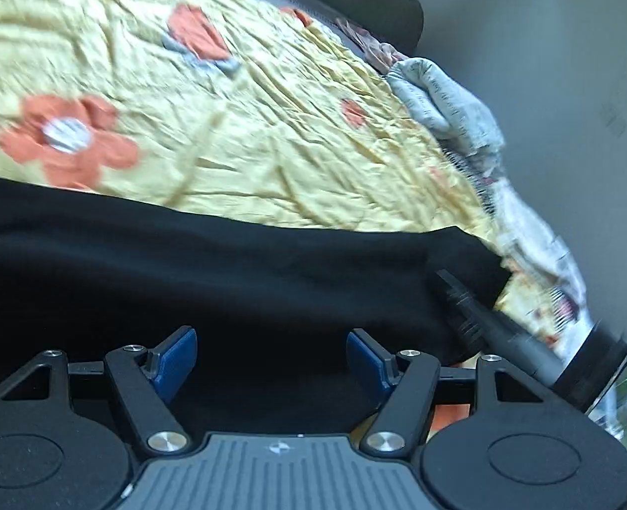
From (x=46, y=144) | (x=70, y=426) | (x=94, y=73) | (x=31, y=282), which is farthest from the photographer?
(x=94, y=73)

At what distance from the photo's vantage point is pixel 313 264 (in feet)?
0.871

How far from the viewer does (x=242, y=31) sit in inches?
19.36

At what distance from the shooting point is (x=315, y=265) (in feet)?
0.874

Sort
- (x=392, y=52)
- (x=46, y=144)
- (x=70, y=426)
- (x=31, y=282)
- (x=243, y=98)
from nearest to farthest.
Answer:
(x=70, y=426) → (x=31, y=282) → (x=46, y=144) → (x=243, y=98) → (x=392, y=52)

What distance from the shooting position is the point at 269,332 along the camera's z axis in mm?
190

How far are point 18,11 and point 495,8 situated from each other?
2.394 m

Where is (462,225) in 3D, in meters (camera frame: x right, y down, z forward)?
(0.227, -0.043, 0.536)

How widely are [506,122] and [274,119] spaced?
6.496ft

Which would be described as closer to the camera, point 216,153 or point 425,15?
point 216,153

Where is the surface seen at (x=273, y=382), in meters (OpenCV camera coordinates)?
(-0.021, 0.068, 0.191)

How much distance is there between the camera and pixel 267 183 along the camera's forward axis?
0.306 m

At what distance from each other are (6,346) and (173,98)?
0.251 metres

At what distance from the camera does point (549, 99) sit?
5.423ft

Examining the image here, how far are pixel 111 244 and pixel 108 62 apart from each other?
0.693 feet

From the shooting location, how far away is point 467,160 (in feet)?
3.247

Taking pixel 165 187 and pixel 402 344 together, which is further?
pixel 402 344

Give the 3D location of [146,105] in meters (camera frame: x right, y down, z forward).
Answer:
(-0.132, -0.120, 0.260)

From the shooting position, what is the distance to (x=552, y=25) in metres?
1.504

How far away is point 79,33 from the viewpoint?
254mm

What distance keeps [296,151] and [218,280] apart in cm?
21.2

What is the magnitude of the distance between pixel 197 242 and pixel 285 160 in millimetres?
160
